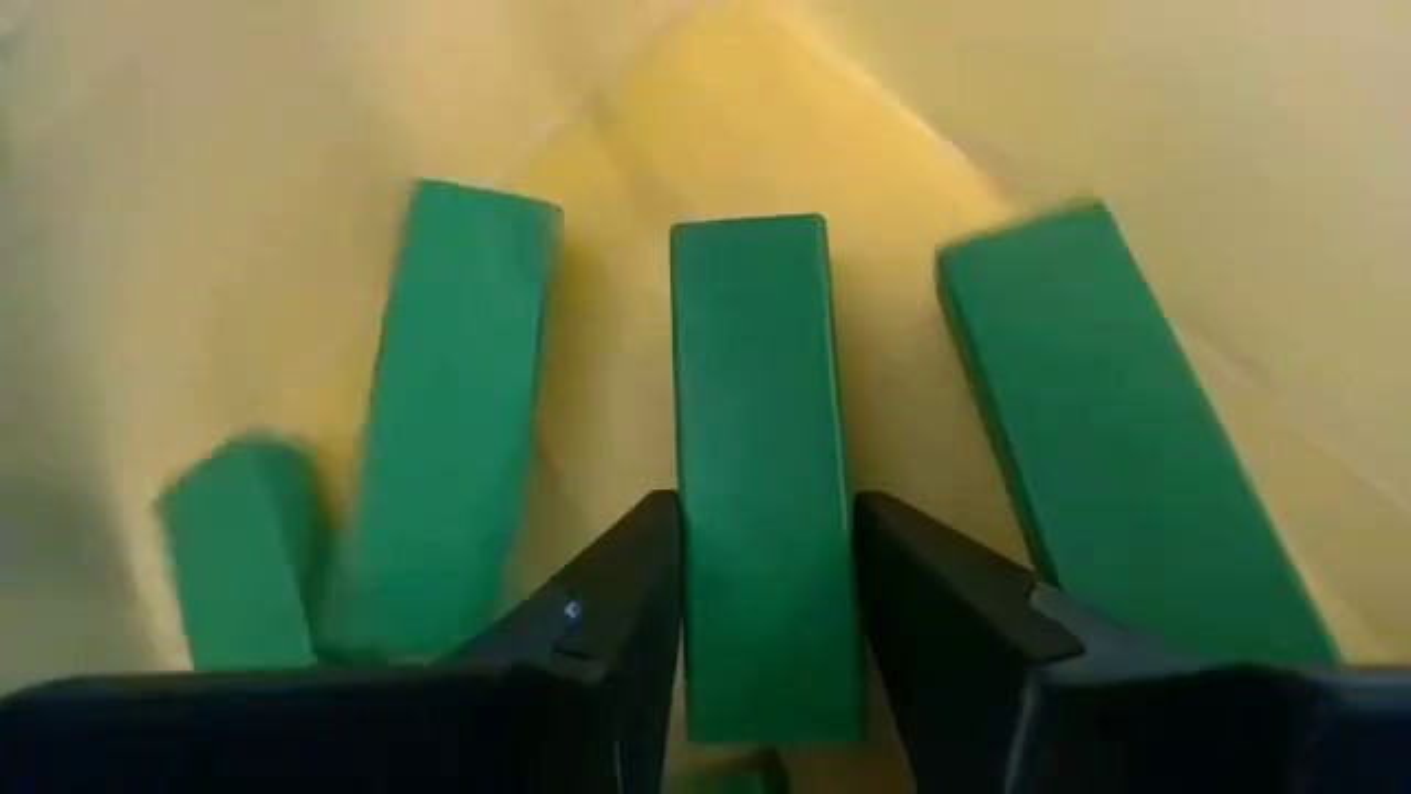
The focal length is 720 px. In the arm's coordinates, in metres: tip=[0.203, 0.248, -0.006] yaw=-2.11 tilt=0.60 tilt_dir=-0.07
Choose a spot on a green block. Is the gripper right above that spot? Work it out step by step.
Green block: at (1143, 517)
Spot straight below the gripper: (790, 519)
Gap right in the picture ≈ 0.044 m
Gap up in the picture ≈ 0.001 m
Picture right, in the arm's axes = (cos(yaw), sin(yaw)) = (cos(-2.11), sin(-2.11)) = (-0.513, -0.858)
Picture up, in the arm's axes = (-sin(yaw), cos(yaw)) = (0.858, -0.513)
Move = gap right * picture right + gap up * picture up = 0.044 * (-0.513, -0.858) + 0.001 * (0.858, -0.513) = (-0.022, -0.038) m
New position = tip + move = (0.203, 0.248) + (-0.022, -0.038) = (0.181, 0.210) m
Length of the move = sqrt((-0.022)^2 + (-0.038)^2) = 0.044 m
Lined up (within 0.02 m)? 0.044 >= 0.02, so no
